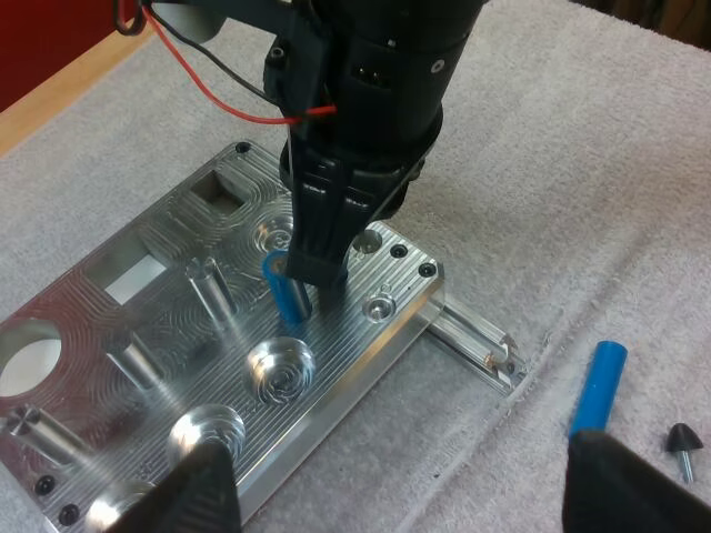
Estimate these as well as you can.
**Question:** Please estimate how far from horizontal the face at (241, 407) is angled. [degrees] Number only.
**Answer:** 1

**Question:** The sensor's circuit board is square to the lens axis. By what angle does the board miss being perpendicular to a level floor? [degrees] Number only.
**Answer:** 55

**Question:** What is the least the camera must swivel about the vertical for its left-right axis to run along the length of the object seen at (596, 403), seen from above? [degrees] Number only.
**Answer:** 65

